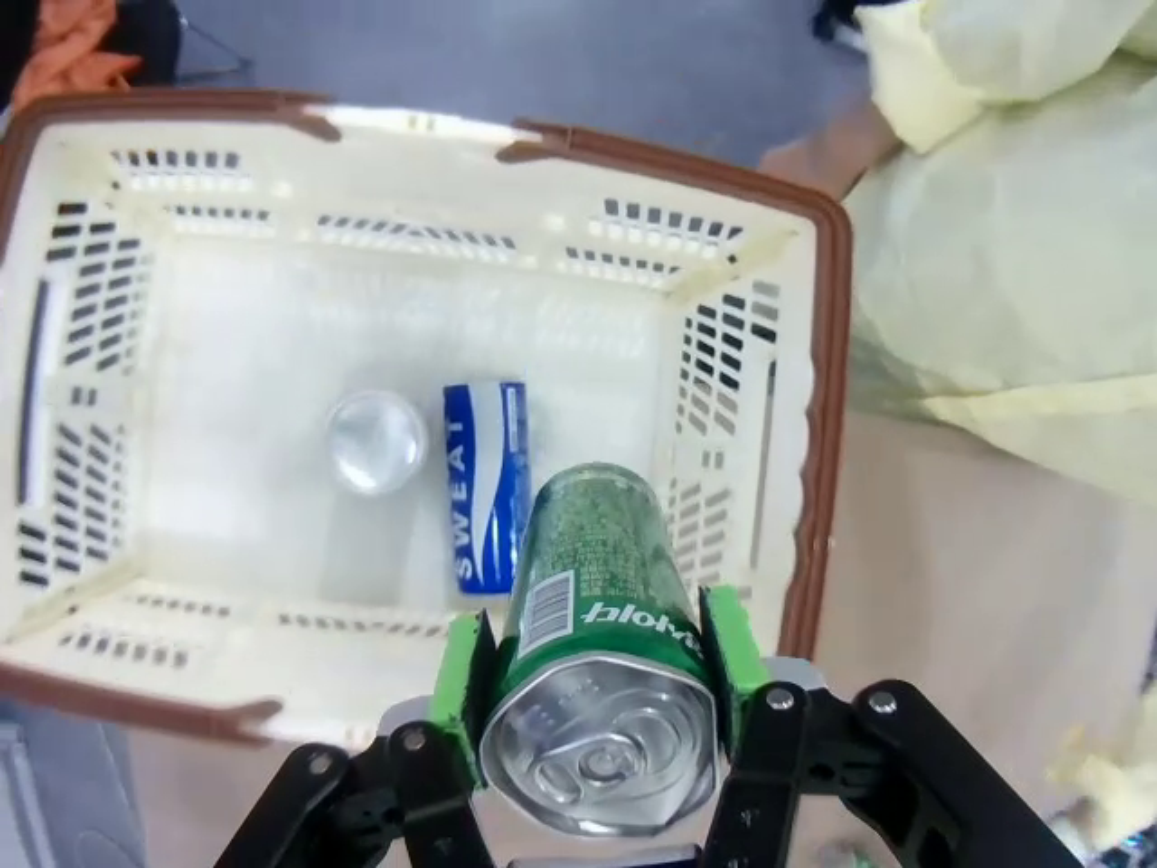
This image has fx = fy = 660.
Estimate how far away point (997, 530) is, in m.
0.618
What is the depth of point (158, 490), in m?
0.372
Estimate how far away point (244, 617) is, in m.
0.356
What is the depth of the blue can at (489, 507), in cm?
40.0
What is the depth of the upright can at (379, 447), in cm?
41.7
